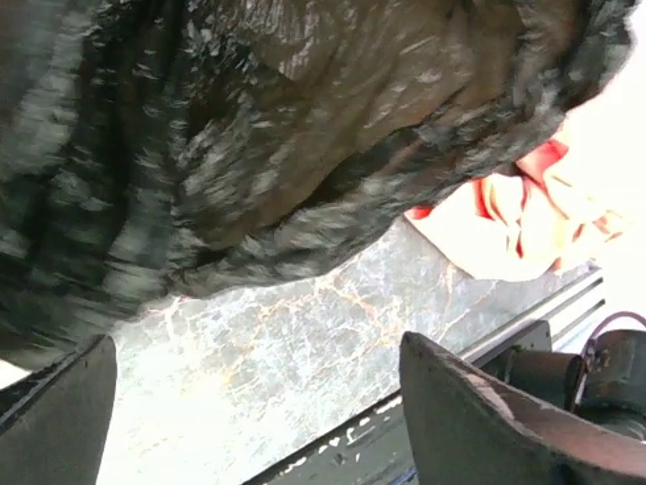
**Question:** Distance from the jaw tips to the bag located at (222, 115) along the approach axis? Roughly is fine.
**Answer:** 7 cm.

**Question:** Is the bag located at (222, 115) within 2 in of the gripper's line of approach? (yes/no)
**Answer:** Yes.

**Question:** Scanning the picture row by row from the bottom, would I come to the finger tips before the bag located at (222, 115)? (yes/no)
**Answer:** Yes.

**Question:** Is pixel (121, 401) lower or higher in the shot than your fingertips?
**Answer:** Lower.

